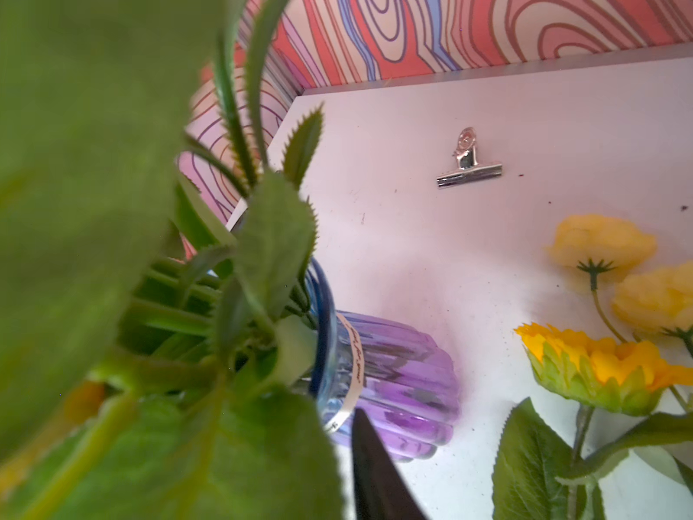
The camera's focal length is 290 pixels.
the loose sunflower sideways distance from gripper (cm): right 17
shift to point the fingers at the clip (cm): right 17, then up 3
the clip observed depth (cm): 33
